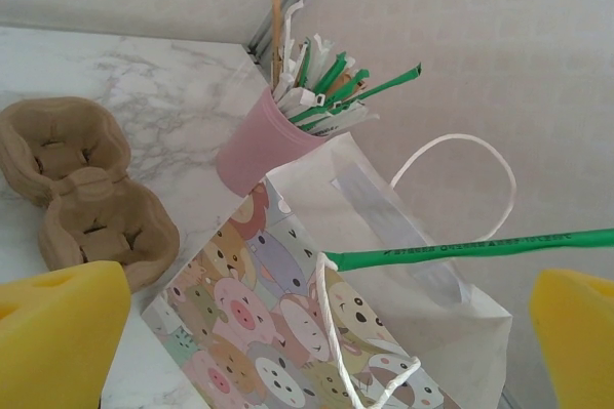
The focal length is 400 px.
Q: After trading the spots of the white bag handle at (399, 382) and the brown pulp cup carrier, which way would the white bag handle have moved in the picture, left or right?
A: left
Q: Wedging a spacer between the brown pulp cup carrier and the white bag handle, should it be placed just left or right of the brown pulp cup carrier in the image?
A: right
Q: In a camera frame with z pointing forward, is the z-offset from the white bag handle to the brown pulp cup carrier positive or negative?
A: positive
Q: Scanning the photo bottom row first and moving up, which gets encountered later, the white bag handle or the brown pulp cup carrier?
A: the brown pulp cup carrier
